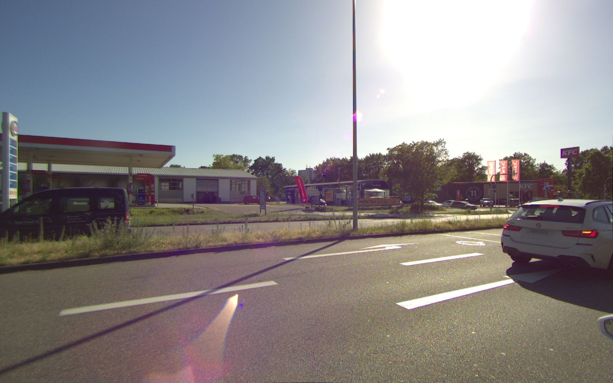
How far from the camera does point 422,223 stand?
12.9 m

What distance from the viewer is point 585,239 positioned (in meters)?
5.45

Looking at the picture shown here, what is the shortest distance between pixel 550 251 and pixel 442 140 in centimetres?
3510

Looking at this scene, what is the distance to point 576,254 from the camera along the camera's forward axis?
553 centimetres

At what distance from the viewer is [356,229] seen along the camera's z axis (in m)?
11.3

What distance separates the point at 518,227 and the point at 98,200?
1111cm

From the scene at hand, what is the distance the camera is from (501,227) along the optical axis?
6.66 meters

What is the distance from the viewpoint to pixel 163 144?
102 feet

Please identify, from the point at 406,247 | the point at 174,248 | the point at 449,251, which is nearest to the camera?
the point at 174,248

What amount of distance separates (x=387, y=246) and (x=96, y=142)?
2954cm

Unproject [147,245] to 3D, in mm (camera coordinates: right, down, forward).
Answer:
(-3865, 1185, 7541)

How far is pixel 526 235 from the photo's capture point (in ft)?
20.3

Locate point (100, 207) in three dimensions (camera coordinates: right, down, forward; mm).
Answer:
(-6329, 407, 9543)

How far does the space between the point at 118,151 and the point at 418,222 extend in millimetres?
29854

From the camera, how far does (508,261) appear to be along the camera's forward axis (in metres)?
6.78

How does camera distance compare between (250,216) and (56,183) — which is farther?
(56,183)

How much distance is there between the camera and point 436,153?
3892 centimetres

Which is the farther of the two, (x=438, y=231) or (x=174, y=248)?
(x=438, y=231)

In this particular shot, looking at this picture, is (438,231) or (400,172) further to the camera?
(400,172)

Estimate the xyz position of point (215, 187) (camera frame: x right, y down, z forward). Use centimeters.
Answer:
(-1687, -111, 5710)

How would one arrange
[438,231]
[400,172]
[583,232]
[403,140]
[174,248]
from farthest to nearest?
[403,140] → [400,172] → [438,231] → [174,248] → [583,232]

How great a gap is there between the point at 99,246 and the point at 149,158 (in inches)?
1324

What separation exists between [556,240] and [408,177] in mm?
30971
